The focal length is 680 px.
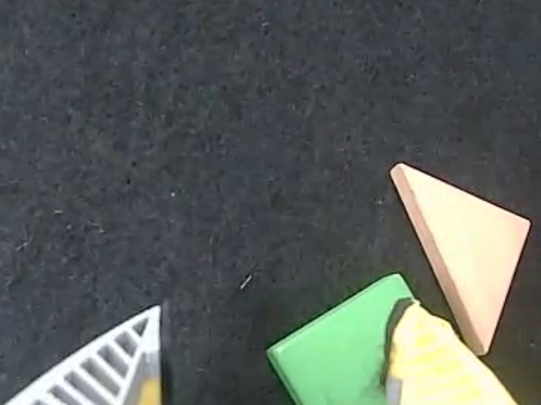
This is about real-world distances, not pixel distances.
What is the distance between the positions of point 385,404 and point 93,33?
111 mm

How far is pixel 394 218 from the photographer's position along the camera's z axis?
0.559 feet

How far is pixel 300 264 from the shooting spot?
163 millimetres

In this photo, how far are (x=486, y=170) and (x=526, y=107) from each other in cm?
2.1

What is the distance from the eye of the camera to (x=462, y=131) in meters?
0.179

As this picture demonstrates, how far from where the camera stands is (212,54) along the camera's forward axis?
172 millimetres

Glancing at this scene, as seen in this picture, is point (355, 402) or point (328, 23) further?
point (328, 23)

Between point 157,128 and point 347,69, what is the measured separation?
0.169 ft

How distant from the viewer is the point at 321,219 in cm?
16.7

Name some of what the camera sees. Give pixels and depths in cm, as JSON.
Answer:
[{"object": "green square", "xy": [331, 389], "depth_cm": 14.5}, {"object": "tan triangle", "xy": [468, 249], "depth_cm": 16.9}]

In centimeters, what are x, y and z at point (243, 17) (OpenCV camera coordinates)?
(-0.7, -4.8, 17.6)

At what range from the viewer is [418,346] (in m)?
0.123

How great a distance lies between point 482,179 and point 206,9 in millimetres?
82

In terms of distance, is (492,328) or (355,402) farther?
(492,328)

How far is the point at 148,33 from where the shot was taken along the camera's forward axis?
0.560 feet

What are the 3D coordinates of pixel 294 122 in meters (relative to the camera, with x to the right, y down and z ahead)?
(0.006, -0.020, 0.172)

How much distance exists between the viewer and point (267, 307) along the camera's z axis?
0.524 ft
